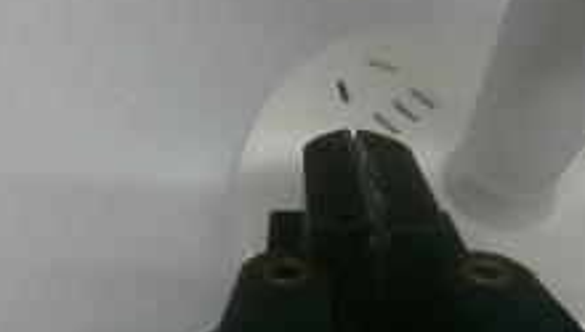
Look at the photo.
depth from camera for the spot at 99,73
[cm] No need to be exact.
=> 19 centimeters or so.
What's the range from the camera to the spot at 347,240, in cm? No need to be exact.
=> 8 centimeters from the camera.
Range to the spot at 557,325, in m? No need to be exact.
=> Around 0.06 meters.
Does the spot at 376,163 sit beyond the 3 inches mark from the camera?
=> Yes.
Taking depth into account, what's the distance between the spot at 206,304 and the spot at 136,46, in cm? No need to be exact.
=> Somewhere around 10 centimeters.
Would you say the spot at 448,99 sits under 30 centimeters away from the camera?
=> Yes.
